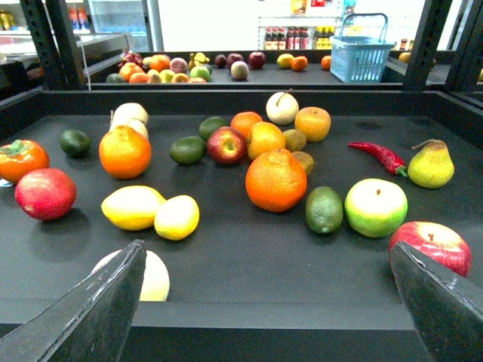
Input: Subtracting the camera distance of the green apple from that of the chilli, is the result negative or positive?
Output: positive
Input: Suppose someone exchanges the positions of the larger lemon at 133,207 and the black shelf deck; where would the larger lemon at 133,207 sit relative to the black shelf deck in the photo, right or left?
Output: right
Input: First claim: the chilli is not nearer the camera than the smaller lemon at 177,217. Second claim: the smaller lemon at 177,217 is not nearer the camera than the chilli. Which is mistaken, the second claim or the first claim?
Output: the second claim
Input: Which way does the green apple travel if it's shoved outward, away from the photo's middle, left or right?
Output: right
Input: In a Ken Burns effect going from the chilli to the black shelf deck, does the view drift left or right?
Output: left
Input: To crop away whatever lies beyond the chilli, on the side opposite the larger lemon at 133,207, which edge of the image would you trim, left or right?
Output: right
